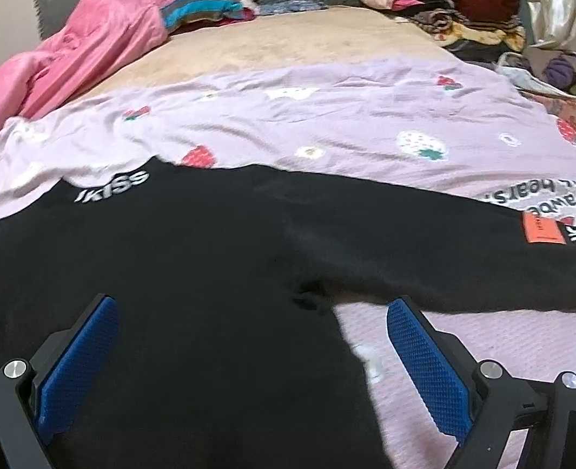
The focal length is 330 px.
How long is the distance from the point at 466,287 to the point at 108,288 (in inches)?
11.11

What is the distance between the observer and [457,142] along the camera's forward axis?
15.11 inches

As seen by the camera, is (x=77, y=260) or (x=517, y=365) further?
(x=77, y=260)

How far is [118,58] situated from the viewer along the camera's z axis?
0.94m

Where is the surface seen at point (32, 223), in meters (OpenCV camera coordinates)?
(-0.297, -0.006, 0.305)

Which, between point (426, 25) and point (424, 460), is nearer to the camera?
point (424, 460)

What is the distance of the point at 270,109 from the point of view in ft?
1.58

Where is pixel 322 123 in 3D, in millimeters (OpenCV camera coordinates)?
(49, -151, 436)

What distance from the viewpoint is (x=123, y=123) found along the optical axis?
1.694ft

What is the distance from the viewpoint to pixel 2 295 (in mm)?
234

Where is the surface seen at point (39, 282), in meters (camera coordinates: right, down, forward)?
(-0.232, 0.052, 0.248)

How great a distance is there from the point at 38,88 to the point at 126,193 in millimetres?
764

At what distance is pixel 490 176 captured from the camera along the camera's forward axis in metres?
0.31

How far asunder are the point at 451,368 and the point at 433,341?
13 millimetres

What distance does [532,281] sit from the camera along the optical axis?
8.32 inches

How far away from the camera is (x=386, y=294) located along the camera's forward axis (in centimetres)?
22.5

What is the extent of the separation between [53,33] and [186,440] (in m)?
2.38

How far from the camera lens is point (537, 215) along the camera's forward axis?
267 mm

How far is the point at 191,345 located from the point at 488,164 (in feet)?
1.20

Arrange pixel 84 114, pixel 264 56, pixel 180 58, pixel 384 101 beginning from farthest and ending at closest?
pixel 180 58, pixel 264 56, pixel 84 114, pixel 384 101

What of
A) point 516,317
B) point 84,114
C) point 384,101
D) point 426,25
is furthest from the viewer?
point 426,25

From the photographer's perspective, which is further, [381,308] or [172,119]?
[172,119]

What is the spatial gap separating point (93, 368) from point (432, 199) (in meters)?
0.30
